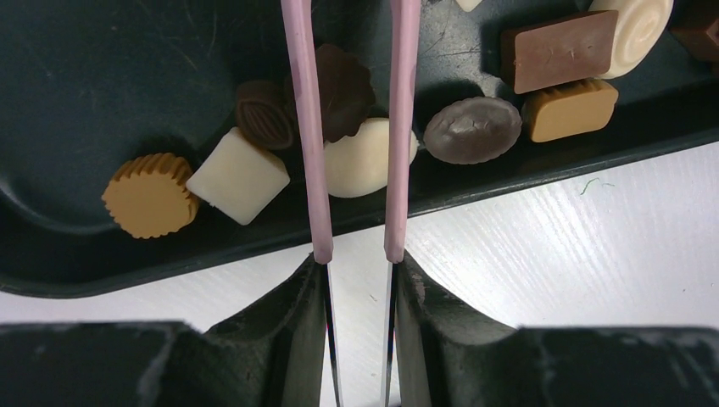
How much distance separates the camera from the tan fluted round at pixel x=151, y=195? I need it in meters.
0.125 m
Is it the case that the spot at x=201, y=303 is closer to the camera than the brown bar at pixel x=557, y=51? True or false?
false
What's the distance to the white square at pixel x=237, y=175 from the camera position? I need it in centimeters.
12.8 cm
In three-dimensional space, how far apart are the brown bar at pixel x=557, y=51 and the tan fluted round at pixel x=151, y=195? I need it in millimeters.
148 mm
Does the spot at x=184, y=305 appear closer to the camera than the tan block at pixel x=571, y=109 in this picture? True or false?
false
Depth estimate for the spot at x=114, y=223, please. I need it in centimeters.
14.9 cm
